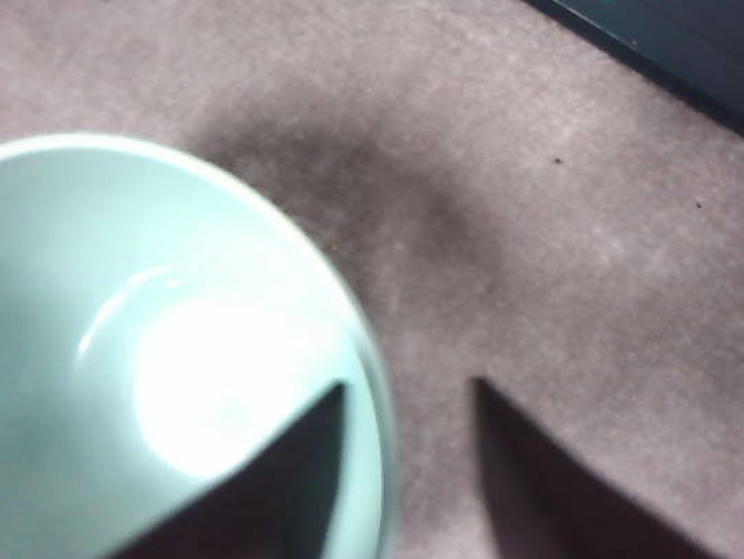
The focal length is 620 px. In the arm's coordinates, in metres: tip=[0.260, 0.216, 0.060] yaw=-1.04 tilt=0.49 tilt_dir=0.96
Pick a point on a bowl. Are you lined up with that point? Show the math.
Bowl: pixel (153, 320)
Going straight down, the gripper lands at: (412, 399)
Offset right in the image ≈ -0.076 m
Offset up in the image ≈ 0.013 m
Image right, in the arm's axes = (cos(yaw), sin(yaw)) = (cos(-1.04), sin(-1.04)) = (0.506, -0.862)
Image up, in the arm's axes = (-sin(yaw), cos(yaw)) = (0.862, 0.506)
Move = offset right * image right + offset up * image up = -0.076 * (0.506, -0.862) + 0.013 * (0.862, 0.506) = (-0.027, 0.072) m
Target = tip + move = (0.260, 0.216) + (-0.027, 0.072) = (0.233, 0.288) m
Distance to move = sqrt((-0.027)^2 + 0.072^2) = 0.077 m
Lined up (within 0.02 m)? 0.077 >= 0.02, so no
